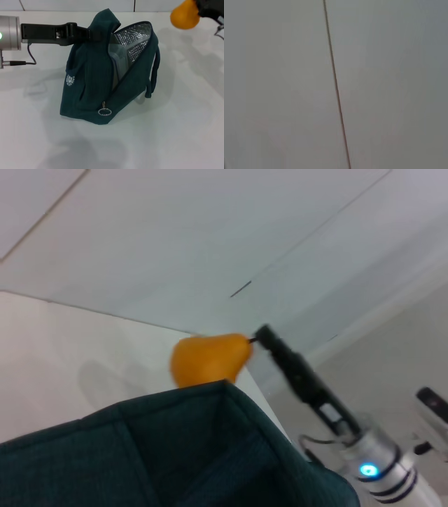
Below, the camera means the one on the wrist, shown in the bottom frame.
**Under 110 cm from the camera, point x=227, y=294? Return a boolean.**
true

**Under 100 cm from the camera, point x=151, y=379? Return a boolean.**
true

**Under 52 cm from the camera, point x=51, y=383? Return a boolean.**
true

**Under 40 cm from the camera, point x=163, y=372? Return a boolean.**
false

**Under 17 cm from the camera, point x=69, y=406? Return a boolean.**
false

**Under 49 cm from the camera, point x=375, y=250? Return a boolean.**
false

